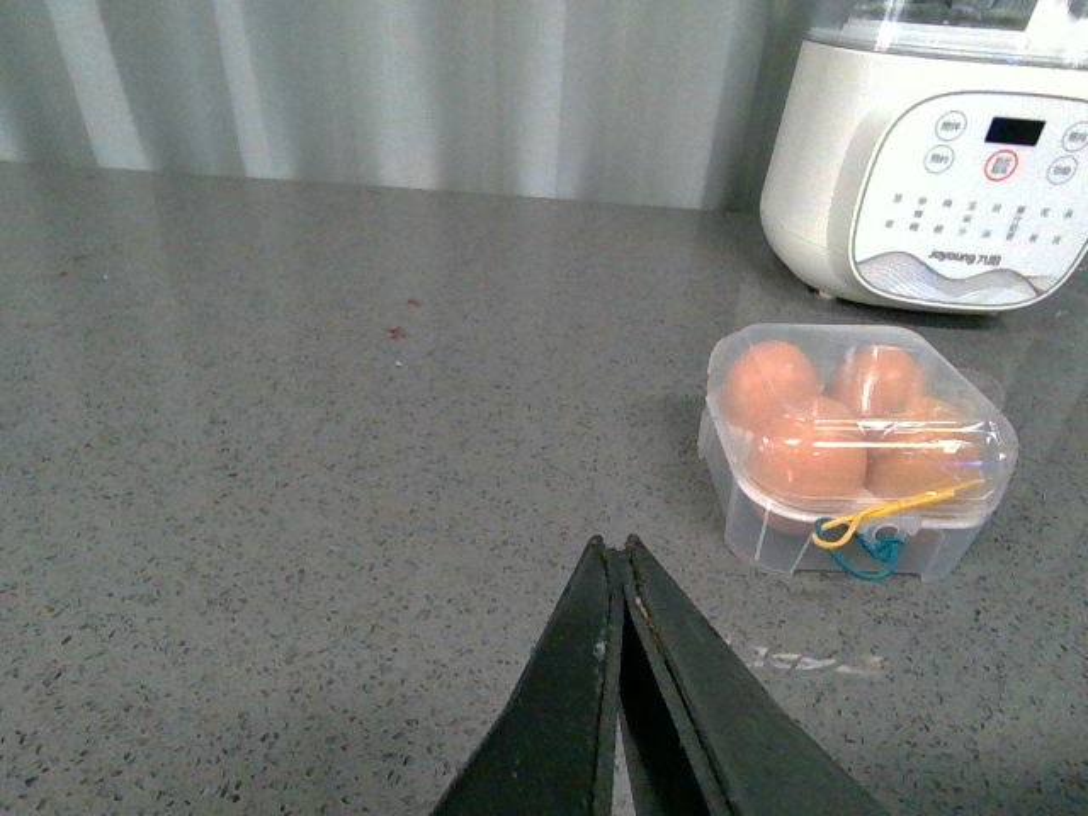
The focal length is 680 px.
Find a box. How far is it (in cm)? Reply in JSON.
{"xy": [837, 424], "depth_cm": 23.8}
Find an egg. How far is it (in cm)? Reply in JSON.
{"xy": [772, 378], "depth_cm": 26.7}
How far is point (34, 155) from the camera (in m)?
0.74
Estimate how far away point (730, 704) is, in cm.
6.7
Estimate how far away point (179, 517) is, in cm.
26.7
